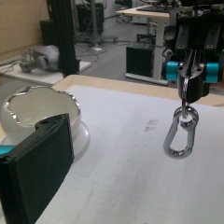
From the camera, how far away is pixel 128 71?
94.74 inches

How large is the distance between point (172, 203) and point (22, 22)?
3.243 metres

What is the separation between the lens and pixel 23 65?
2.430 metres

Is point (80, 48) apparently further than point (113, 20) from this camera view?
No

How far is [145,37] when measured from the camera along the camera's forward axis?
12.807 ft

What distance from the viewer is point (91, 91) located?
0.651 metres

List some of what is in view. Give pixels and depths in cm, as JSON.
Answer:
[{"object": "polished silver carabiner", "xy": [181, 136], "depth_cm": 44.3}, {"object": "glossy white bowl", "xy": [41, 112], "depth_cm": 44.6}]

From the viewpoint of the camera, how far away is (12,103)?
0.380 metres

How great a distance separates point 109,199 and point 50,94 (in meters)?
0.246

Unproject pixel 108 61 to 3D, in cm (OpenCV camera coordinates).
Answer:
(-3.5, -69.5, 286.6)

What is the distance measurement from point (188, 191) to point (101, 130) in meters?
0.236

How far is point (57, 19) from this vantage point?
4.326ft

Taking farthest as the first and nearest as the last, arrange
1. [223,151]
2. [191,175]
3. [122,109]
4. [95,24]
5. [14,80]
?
1. [95,24]
2. [14,80]
3. [122,109]
4. [223,151]
5. [191,175]

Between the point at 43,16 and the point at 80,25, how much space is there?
98.6 centimetres

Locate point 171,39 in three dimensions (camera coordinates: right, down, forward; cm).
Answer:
(6.1, -7.5, 20.1)

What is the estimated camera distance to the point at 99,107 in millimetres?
566

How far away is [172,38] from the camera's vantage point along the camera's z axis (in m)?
0.201

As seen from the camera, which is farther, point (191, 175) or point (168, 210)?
point (191, 175)
